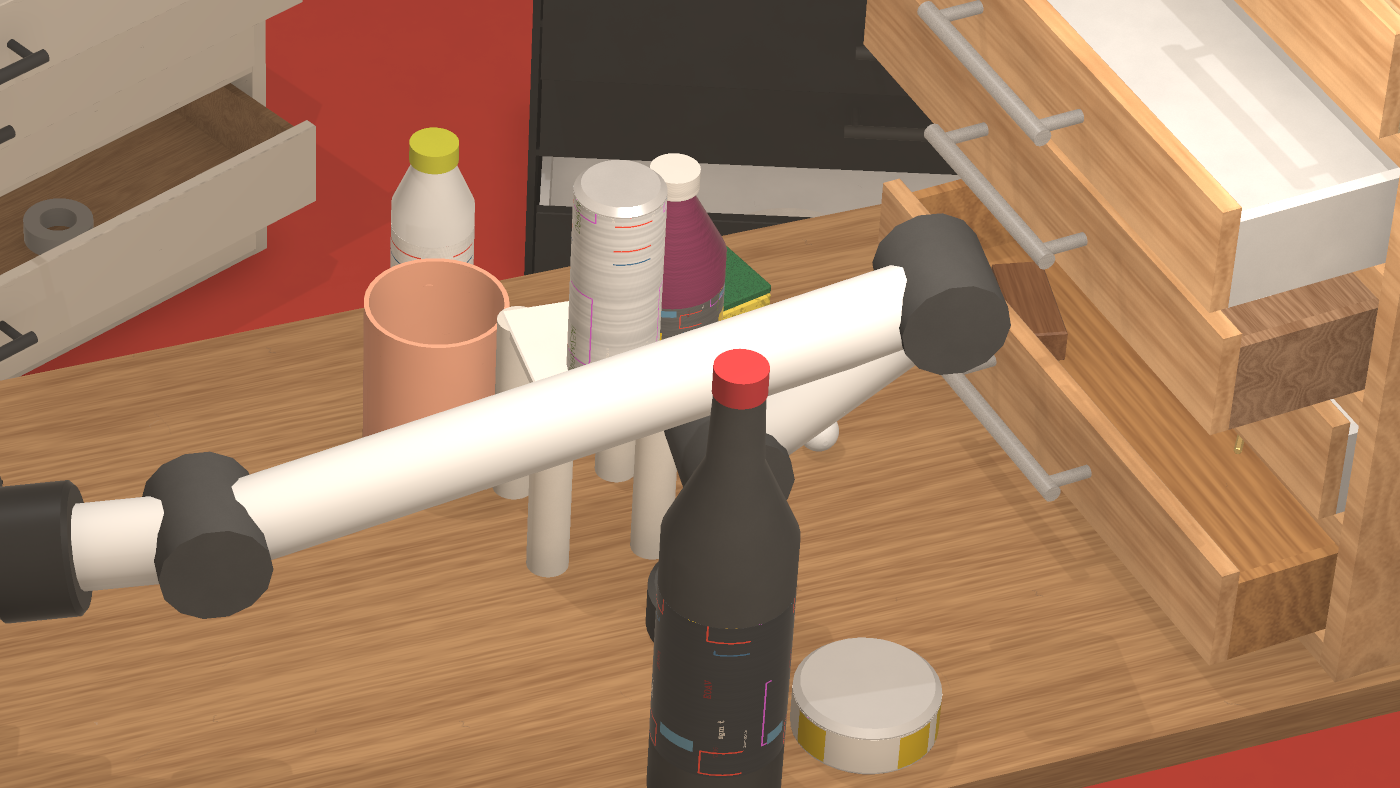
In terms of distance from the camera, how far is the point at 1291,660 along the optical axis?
9.964 feet

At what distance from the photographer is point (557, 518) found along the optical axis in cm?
303.6

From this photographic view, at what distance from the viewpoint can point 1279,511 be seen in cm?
311.1

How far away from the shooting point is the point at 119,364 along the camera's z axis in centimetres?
319.9

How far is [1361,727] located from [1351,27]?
1492 millimetres

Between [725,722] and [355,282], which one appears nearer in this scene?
[725,722]

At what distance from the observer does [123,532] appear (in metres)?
2.817

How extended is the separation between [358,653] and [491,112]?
1.843 metres

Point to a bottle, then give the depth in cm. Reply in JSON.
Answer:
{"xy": [725, 602], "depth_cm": 279.7}

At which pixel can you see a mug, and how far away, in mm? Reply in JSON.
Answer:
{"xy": [428, 340], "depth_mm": 3150}

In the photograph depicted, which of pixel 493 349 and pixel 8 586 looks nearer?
pixel 8 586

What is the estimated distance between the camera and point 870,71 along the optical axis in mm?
4354

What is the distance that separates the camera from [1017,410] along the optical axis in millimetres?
3145

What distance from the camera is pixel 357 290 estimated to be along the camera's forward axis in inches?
180.48

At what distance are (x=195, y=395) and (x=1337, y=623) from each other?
27.96 inches

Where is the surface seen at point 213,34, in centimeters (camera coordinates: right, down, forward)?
(-40.3, -29.8, 431.4)

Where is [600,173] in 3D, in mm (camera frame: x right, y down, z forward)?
(-56, -124, 2935)

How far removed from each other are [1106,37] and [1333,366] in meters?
0.254
